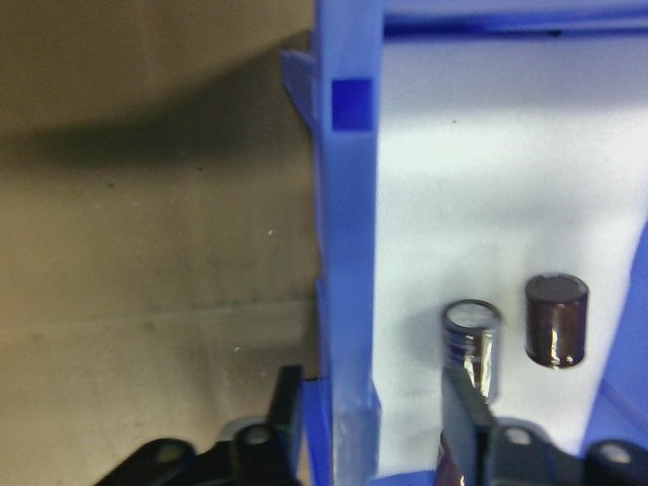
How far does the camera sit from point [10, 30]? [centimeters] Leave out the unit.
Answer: 18.3
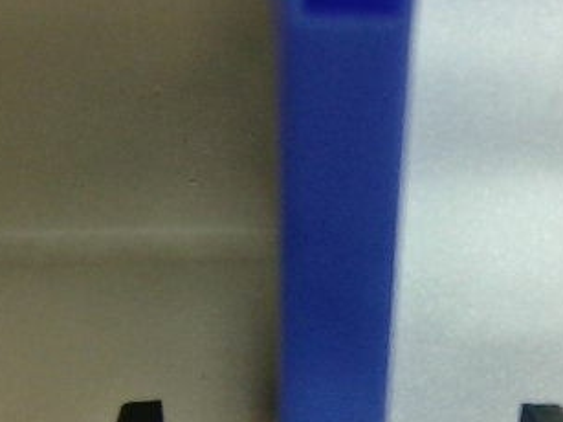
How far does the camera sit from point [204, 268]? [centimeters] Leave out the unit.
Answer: 23.2
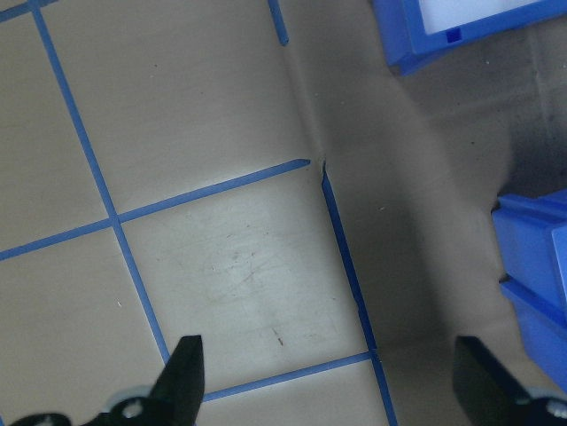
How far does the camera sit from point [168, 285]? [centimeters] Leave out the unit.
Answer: 47.6
